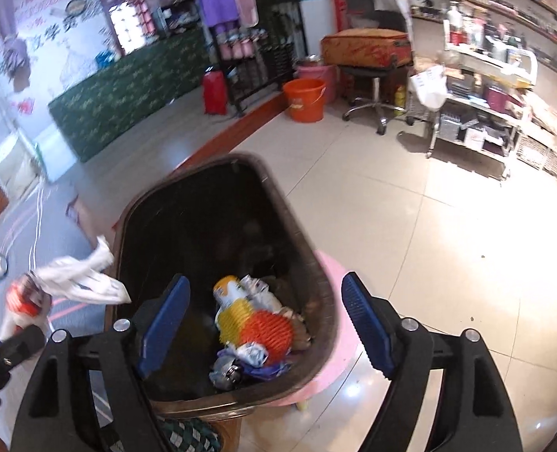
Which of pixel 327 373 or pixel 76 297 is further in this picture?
pixel 327 373

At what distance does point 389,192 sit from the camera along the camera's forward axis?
3.356ft

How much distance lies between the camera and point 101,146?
1.785 meters

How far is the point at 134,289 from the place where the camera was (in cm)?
23.9

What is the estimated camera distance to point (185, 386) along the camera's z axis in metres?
0.235

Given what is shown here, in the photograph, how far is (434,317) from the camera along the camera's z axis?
2.097ft

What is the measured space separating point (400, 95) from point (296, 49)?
1.063 metres

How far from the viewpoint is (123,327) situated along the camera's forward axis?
6.7 centimetres

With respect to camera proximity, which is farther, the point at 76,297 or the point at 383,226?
the point at 383,226

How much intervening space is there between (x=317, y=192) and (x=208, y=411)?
1045mm

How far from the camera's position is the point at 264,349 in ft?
1.079

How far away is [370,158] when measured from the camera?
1208mm

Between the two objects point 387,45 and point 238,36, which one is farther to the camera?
point 238,36

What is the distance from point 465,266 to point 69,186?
125.2 centimetres

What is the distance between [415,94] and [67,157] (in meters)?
3.113

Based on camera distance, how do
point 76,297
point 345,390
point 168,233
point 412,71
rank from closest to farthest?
point 76,297 < point 168,233 < point 345,390 < point 412,71

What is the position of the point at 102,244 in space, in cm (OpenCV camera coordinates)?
(-8.0, 1.0, 8.8)

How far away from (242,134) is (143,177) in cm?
70.6

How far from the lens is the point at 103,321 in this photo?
0.193m

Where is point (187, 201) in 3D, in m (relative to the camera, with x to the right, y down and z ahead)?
(-0.136, -0.035, 0.341)

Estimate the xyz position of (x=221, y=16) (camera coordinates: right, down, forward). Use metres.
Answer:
(-0.320, -1.224, 0.978)

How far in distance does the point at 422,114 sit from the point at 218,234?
170.1cm

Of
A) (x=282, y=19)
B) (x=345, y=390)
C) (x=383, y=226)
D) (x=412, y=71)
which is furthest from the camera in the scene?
(x=282, y=19)
